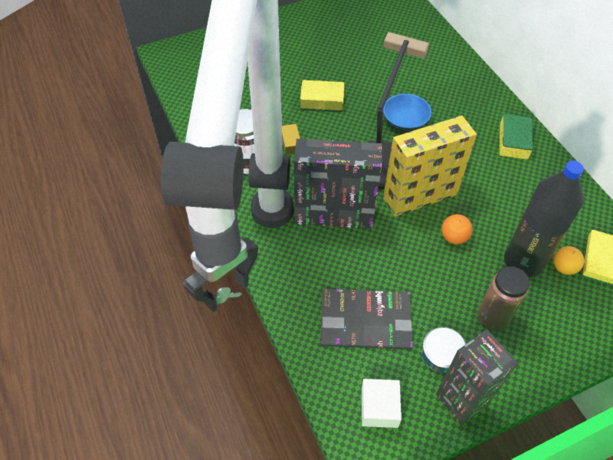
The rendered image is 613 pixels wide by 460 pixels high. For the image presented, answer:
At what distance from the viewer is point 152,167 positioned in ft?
8.035

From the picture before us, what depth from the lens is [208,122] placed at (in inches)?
28.03

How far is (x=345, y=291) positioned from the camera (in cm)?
131.6

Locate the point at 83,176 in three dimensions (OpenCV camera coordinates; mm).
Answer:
(-859, -205, 2421)

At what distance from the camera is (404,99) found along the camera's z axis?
1622 mm

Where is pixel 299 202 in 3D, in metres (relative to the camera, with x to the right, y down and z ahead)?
(-0.014, -0.059, 1.357)

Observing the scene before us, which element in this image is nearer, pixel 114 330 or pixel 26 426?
pixel 26 426

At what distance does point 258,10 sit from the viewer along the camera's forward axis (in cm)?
99.1

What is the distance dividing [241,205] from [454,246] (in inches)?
19.30

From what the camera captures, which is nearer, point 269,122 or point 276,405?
point 269,122

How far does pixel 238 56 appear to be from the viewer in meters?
0.754

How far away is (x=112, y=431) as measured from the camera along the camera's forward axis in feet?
6.128

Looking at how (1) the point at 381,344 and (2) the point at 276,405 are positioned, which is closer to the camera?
(1) the point at 381,344

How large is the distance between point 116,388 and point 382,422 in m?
1.090

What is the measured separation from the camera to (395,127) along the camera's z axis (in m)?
1.575

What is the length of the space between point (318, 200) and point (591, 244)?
23.58 inches

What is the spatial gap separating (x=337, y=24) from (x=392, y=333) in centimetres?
98.6
